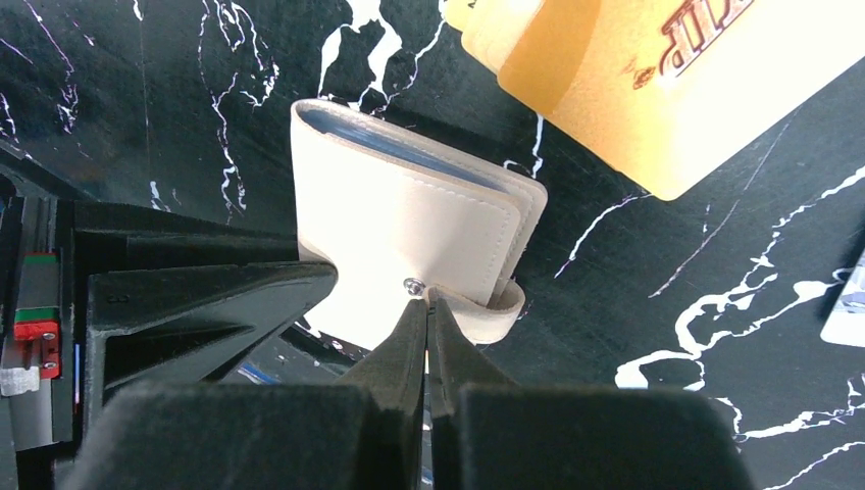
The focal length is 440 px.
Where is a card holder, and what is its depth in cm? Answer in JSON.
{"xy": [418, 216], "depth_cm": 13.6}
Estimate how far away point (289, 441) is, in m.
0.031
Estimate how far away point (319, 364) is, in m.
0.269
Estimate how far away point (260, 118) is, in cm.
15.1
